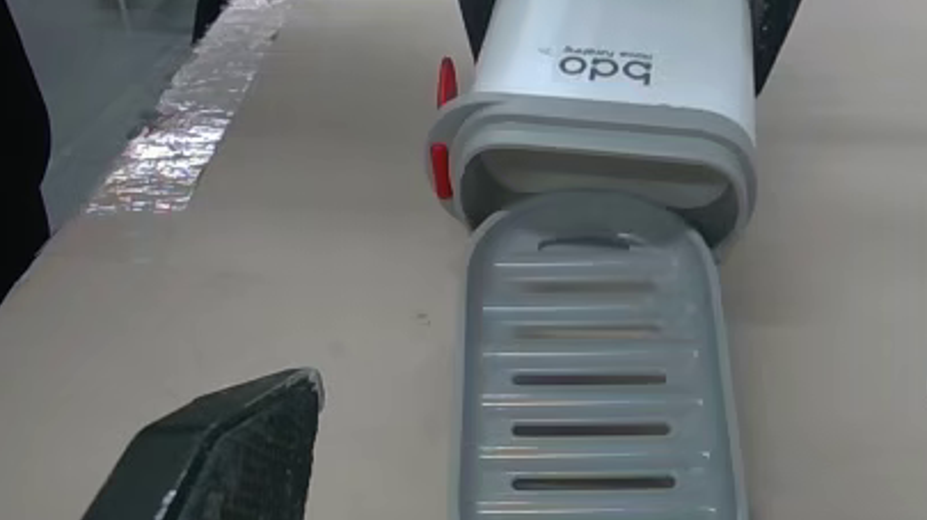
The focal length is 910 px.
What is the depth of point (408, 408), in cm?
19.7
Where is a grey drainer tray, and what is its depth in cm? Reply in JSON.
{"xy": [598, 479], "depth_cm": 18.2}
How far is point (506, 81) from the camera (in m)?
0.211
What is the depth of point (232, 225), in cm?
24.5
